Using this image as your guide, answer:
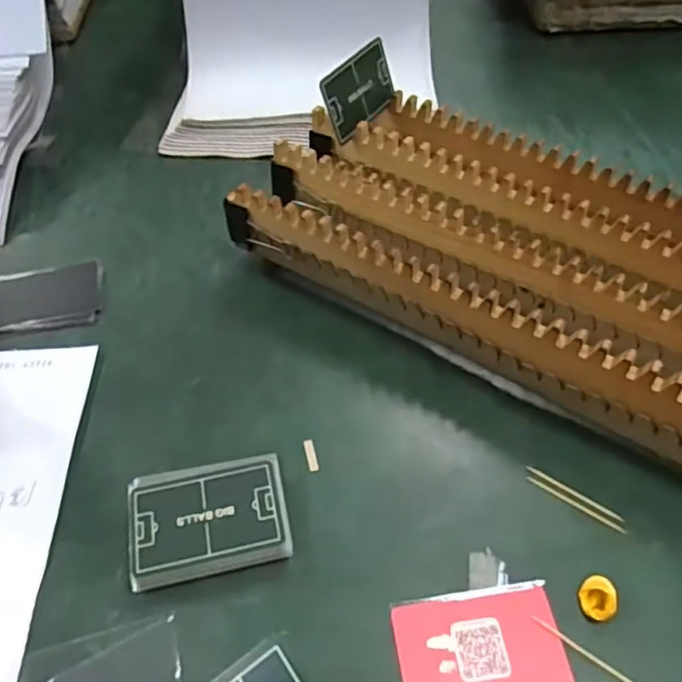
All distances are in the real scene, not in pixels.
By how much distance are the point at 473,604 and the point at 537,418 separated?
0.425ft

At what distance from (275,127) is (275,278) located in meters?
0.209

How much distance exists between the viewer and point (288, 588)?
1.149 ft

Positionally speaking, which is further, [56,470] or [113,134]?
[113,134]

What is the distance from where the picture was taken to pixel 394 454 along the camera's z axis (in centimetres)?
39.5

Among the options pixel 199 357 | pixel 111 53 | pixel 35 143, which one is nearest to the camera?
pixel 199 357

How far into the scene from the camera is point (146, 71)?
71.0 centimetres

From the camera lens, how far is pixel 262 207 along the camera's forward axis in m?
0.445

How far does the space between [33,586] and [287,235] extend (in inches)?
10.64

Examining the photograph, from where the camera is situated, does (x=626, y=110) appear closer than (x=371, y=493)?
No

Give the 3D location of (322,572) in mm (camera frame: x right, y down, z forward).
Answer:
(-10, 132, 356)

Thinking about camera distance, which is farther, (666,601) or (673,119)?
(673,119)

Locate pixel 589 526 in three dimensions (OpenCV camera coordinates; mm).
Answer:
(146, 109, 367)

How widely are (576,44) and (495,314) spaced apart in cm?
50.0

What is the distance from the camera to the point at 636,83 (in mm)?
669

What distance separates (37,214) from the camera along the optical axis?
553 millimetres

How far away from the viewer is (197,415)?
42.1 cm

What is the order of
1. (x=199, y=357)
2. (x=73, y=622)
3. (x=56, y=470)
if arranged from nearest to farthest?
1. (x=73, y=622)
2. (x=56, y=470)
3. (x=199, y=357)

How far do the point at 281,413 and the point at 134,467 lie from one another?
100mm

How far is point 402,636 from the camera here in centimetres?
33.3

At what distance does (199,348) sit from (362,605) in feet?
0.704

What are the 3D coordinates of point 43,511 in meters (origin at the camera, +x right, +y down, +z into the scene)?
(-0.179, 0.102, 0.376)

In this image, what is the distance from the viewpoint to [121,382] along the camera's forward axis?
43.6cm
